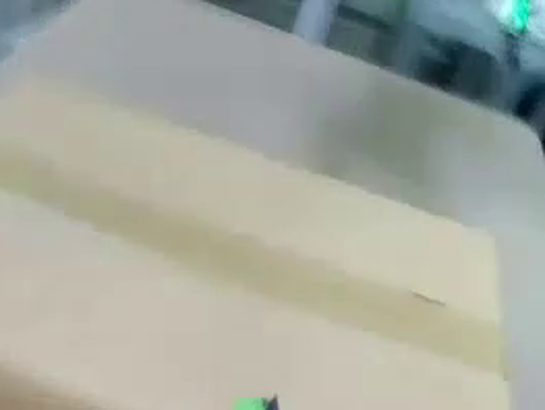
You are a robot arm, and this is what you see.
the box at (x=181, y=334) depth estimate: 36.0 centimeters.
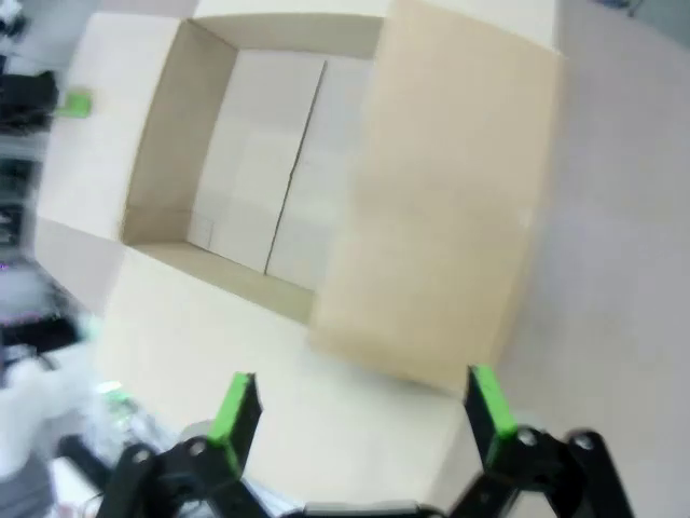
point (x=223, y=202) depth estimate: 41.9 centimeters.
